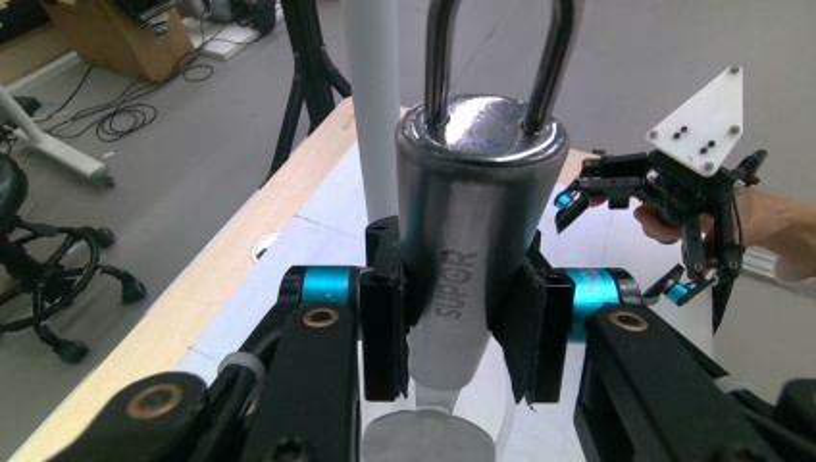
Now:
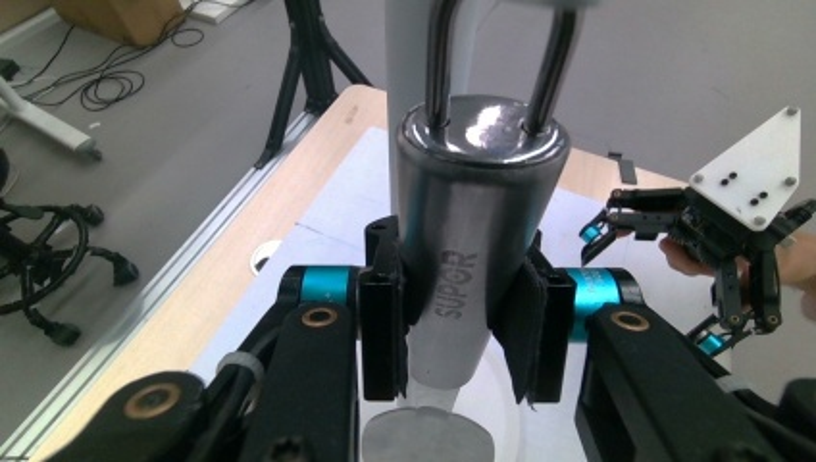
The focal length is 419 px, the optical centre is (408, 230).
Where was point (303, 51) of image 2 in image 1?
[306, 78]
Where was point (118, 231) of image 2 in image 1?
[127, 252]
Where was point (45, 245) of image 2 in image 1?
[57, 264]
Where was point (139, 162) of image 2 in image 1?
[149, 187]
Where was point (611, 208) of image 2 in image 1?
[583, 177]
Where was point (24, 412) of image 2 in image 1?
[29, 429]
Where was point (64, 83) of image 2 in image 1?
[81, 117]
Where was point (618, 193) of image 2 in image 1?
[589, 162]
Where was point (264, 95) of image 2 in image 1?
[270, 122]
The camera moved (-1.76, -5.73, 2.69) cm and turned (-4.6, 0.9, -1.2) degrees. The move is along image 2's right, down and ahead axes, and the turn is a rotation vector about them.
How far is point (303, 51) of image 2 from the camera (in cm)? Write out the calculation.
Same point in image 1: (306, 78)
Lens distortion: small
With the camera's turn undone = (306, 78) rotated by (4.6, -0.9, 1.2) degrees = (299, 36)
Parallax in y = 36 − 51 = -15 px
Pixels from centre = 36 − 230 = -194 px
Depth = (focal length × move down − pixels from centre × move ahead) / parallax = (419 × (-5.73) − (-194) × 2.69) / (-15) = (-2400.87 − (-521.86)) / (-15) = -1879.01 / (-15) = 125.3 cm
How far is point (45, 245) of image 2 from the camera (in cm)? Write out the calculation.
Same point in image 1: (57, 264)
Lens distortion: small
With the camera's turn undone = (57, 264) rotated by (4.6, -0.9, 1.2) degrees = (46, 223)
Parallax in y = 223 − 245 = -22 px
Pixels from centre = 223 − 230 = -7 px
Depth = (focal length × move down − pixels from centre × move ahead) / parallax = (419 × (-5.73) − (-7) × 2.69) / (-22) = (-2400.87 − (-18.83)) / (-22) = -2382.04 / (-22) = 108.3 cm
